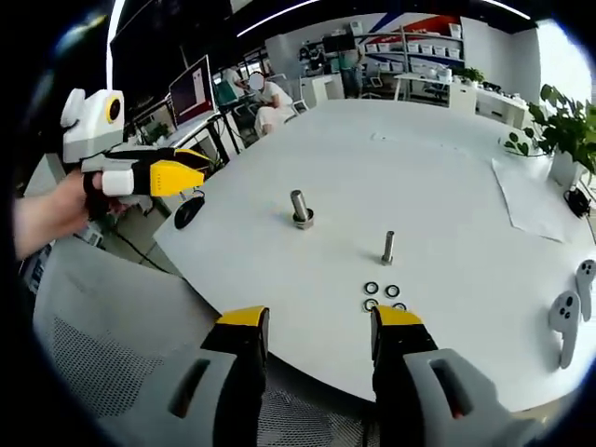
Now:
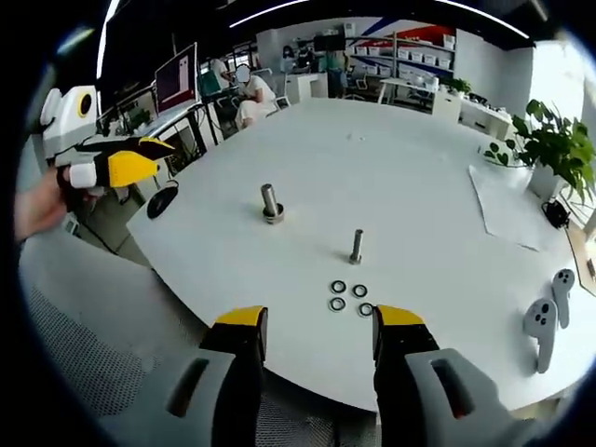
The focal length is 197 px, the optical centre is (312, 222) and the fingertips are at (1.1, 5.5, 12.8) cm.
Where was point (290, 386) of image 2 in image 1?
[321, 386]
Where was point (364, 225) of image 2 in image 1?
[394, 227]
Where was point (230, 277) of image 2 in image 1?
[262, 282]
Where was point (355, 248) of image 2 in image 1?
[386, 249]
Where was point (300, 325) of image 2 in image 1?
[332, 327]
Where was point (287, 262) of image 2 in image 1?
[319, 266]
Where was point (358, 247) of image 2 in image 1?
[390, 248]
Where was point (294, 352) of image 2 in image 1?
[326, 353]
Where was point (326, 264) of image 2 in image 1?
[357, 267]
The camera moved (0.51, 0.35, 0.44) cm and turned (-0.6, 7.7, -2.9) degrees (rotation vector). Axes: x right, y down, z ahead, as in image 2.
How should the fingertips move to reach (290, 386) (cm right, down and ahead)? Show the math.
Match in image 1: (321, 386)
Lens distortion: too large to triangulate
Estimated depth ≈ 16.3 cm
Right of the camera ≈ -2.6 cm
Down from the camera ≈ 18.5 cm
From the fingertips = (right, down, depth) − fingertips = (-2.6, 18.5, 16.3) − (1.1, 5.5, 12.8) = (-3.7, 13.0, 3.5) cm
Between the fingers? no
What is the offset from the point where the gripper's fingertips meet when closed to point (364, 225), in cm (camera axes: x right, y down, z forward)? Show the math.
Match in image 1: (394, 227)
Lens distortion: small
Corrected for the turn = (394, 227) rotated by (0.6, -7.7, 2.9) degrees = (364, 228)
Shift in y = 228 − 225 = 3 px, too small to triangulate
Estimated depth ≈ 31.0 cm
Right of the camera ≈ 8.3 cm
Down from the camera ≈ 0.6 cm
From the fingertips = (right, down, depth) − fingertips = (8.3, 0.6, 31.0) − (1.1, 5.5, 12.8) = (7.2, -4.9, 18.2) cm
Between the fingers? no
